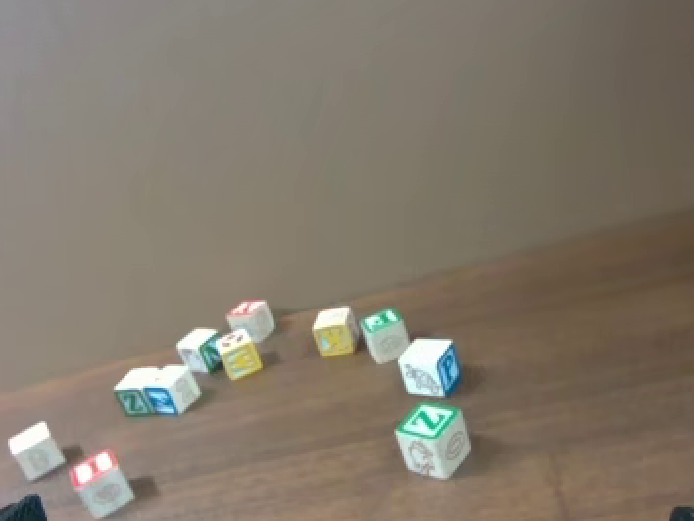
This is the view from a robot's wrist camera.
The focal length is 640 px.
### Let me know whether the baseball cube near column 432, row 435 exceeds 1.1 in in width. (Y/N)
Y

